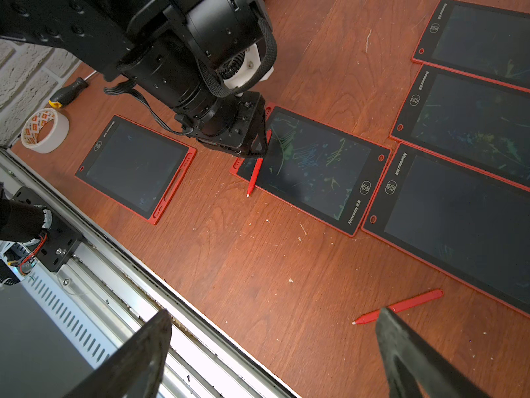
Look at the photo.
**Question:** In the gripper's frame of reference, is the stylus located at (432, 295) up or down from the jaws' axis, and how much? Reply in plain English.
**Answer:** The TCP, moving up or down in gripper coordinates to center on the stylus located at (432, 295), needs to go 5.4 in down.

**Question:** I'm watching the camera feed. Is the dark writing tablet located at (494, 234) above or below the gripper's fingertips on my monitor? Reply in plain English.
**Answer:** The dark writing tablet located at (494, 234) appears above the gripper's fingertips in the image.

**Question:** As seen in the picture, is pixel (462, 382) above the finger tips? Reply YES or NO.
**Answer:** NO.

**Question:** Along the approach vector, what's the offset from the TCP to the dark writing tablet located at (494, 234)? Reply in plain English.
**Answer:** Only counting the approach direction, the dark writing tablet located at (494, 234) is forward of the fingertip plane by 6.9 in.

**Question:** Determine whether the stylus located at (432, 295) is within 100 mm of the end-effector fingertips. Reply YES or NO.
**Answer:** NO.

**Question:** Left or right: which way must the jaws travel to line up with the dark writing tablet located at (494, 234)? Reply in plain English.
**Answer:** To center on the dark writing tablet located at (494, 234), the arm must translate right.

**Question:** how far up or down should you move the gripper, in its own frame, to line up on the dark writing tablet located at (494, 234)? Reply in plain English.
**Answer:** The gripper's vertical error to the dark writing tablet located at (494, 234), expressed in its own frame, is 3.2 in down.

